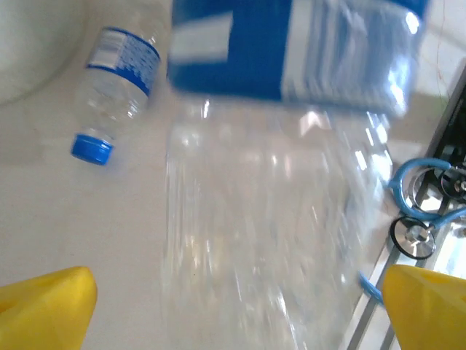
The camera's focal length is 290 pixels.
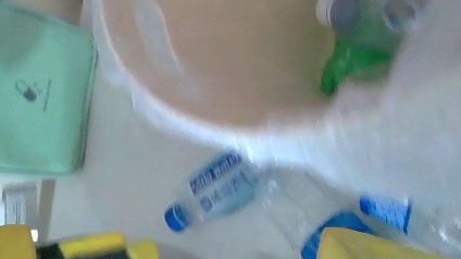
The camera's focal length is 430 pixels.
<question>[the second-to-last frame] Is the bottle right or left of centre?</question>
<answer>left</answer>
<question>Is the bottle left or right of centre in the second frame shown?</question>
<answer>right</answer>
